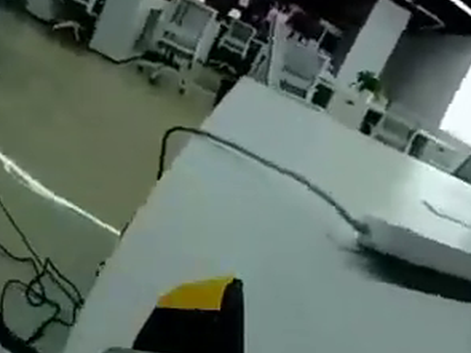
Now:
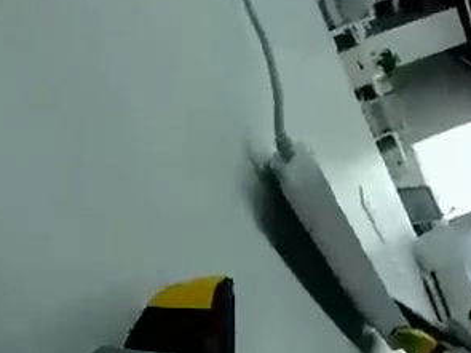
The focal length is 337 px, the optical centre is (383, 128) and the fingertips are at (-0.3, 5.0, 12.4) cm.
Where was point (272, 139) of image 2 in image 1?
[349, 228]
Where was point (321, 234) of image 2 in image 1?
[426, 257]
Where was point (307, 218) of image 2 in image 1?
[411, 255]
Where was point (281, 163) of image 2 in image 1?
[367, 238]
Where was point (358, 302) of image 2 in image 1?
out of view
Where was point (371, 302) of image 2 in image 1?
out of view
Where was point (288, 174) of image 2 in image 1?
[376, 241]
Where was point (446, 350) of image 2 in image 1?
out of view
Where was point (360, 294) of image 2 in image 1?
out of view
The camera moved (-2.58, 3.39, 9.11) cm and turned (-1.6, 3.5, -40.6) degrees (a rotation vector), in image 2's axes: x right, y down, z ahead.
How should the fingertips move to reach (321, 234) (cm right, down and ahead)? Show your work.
Same point in image 1: (426, 257)
Lens distortion: small
With the camera's turn undone = (426, 257) rotated by (1.6, -3.5, 40.6) degrees = (316, 237)
Disparity in x = 316 − 321 = -5 px, too small to triangulate
Depth by eye ≈ 21.4 cm
Right of the camera ≈ -4.2 cm
Down from the camera ≈ 7.1 cm
Offset = (right, down, depth) − fingertips = (-4.2, 7.1, 21.4) − (-0.3, 5.0, 12.4) = (-3.9, 2.1, 9.0) cm
Between the fingers? no
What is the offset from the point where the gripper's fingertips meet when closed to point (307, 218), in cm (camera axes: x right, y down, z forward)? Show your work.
Same point in image 1: (411, 255)
Lens distortion: small
With the camera's turn undone = (411, 255) rotated by (1.6, -3.5, 40.6) degrees = (306, 226)
Disparity in y = 226 − 218 = 8 px, too small to triangulate
Depth by eye ≈ 20.9 cm
Right of the camera ≈ -5.0 cm
Down from the camera ≈ 5.8 cm
Offset = (right, down, depth) − fingertips = (-5.0, 5.8, 20.9) − (-0.3, 5.0, 12.4) = (-4.7, 0.8, 8.5) cm
Between the fingers? no
